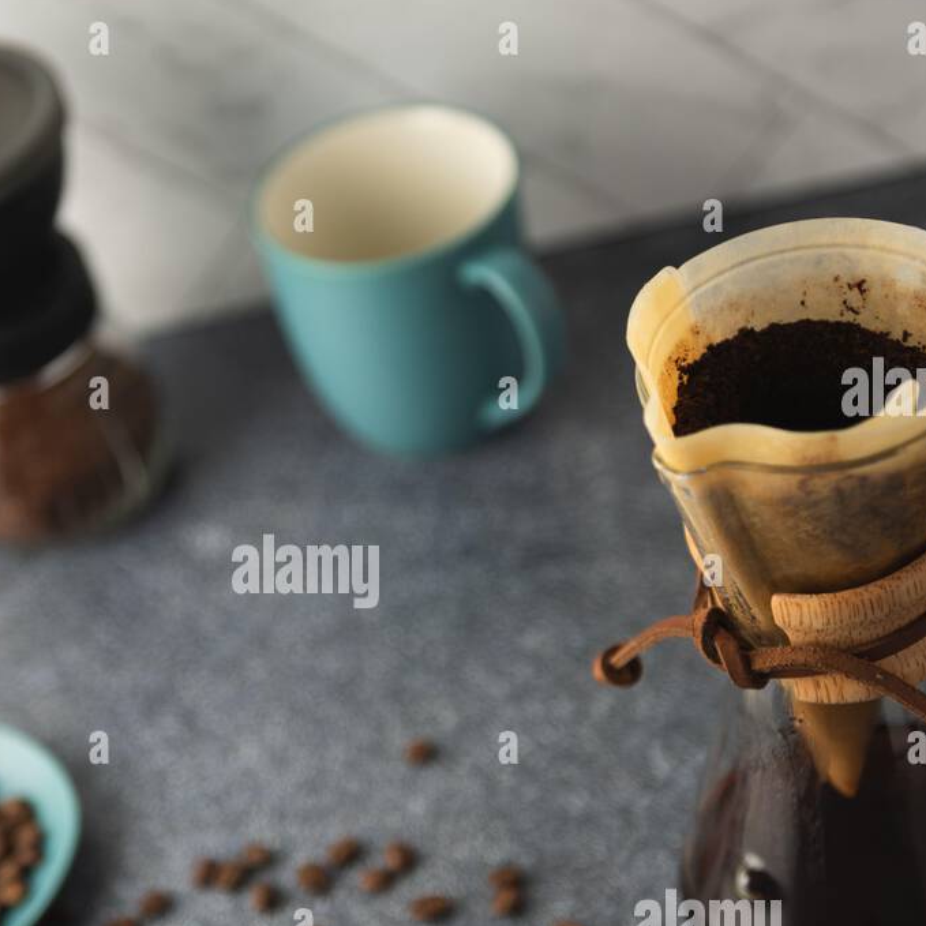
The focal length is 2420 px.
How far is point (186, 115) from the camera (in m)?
0.910
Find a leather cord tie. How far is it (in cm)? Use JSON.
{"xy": [835, 662], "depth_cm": 57.4}
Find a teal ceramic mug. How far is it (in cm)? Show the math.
Pixel: (407, 276)
Endpoints: (351, 119), (471, 442)
Apparent span = √((471 - 351)² + (442 - 119)²) = 345 px
Physical span ≈ 12.0 cm
Distance from the camera = focal length · physical span / apparent span = 2420 · 12.0 / 345 = 84.2 cm
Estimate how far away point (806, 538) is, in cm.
55.7
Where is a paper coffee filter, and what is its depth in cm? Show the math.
Pixel: (813, 473)
Endpoints: (818, 767), (824, 218)
Apparent span = √((824 - 818)² + (767 - 218)²) = 549 px
Physical span ≈ 12.8 cm
Distance from the camera = focal length · physical span / apparent span = 2420 · 12.8 / 549 = 56.4 cm
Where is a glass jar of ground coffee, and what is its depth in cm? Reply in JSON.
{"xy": [29, 408], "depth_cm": 85.9}
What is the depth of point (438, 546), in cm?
85.2
